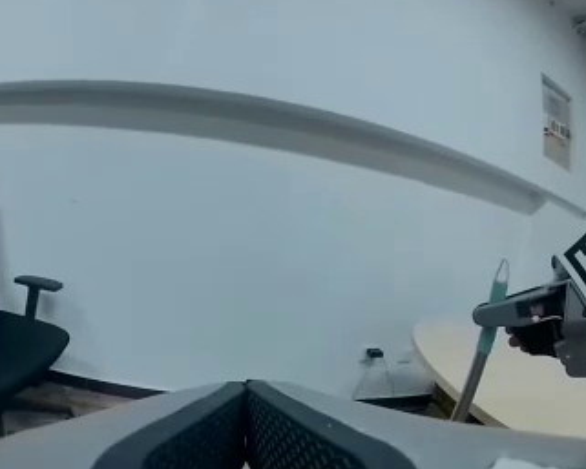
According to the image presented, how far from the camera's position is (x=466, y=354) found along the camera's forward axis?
2.453 feet

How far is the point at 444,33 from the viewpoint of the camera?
3.743 feet

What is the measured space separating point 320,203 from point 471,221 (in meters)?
0.920

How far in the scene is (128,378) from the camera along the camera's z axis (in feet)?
3.757

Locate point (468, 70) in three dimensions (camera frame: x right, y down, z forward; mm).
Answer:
(897, -810, 1197)

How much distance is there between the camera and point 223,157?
3.662 feet

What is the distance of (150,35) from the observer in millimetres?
845

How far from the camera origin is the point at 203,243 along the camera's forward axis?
1.145 meters

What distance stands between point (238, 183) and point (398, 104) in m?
0.770

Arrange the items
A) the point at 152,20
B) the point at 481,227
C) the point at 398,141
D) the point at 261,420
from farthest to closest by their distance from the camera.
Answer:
the point at 481,227 → the point at 398,141 → the point at 152,20 → the point at 261,420

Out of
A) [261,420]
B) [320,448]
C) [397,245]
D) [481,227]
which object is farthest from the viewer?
[481,227]

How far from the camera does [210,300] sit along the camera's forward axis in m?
1.189

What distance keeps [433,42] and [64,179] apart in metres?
1.806

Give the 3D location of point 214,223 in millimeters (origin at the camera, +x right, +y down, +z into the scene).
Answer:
(-332, -48, 1144)

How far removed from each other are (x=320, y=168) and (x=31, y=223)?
4.458ft

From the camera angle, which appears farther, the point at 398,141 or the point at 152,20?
the point at 398,141

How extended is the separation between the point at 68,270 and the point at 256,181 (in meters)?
0.963

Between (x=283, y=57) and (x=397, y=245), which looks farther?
(x=397, y=245)

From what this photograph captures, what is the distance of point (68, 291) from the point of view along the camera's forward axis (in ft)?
3.344

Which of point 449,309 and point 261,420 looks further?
point 449,309

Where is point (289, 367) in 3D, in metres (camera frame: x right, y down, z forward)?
(-0.005, 0.681, 1.336)

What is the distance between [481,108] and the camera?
48.82 inches

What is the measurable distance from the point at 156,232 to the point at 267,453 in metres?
1.159
